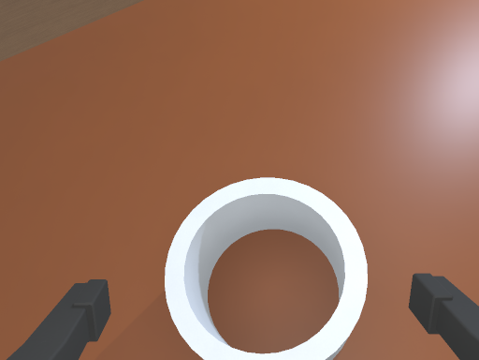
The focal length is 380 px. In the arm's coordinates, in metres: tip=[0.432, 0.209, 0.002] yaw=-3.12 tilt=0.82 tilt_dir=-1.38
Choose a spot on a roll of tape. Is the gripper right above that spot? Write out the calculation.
Roll of tape: at (242, 219)
Going straight down, the gripper lands at: (280, 332)
Error right in the image ≈ -0.016 m
Error up in the image ≈ 0.058 m
Image right, in the arm's axes = (cos(yaw), sin(yaw)) = (cos(-3.12), sin(-3.12)) = (-1.000, -0.022)
Image up, in the arm's axes = (-sin(yaw), cos(yaw)) = (0.022, -1.000)
Move = error right * image right + error up * image up = -0.016 * (-1.000, -0.022) + 0.058 * (0.022, -1.000) = (0.017, -0.058) m
New position = tip + move = (0.432, 0.209) + (0.017, -0.058) = (0.449, 0.151) m
Length of the move = sqrt(0.017^2 + (-0.058)^2) = 0.060 m
Lined up (within 0.02 m)? 0.060 >= 0.02, so no
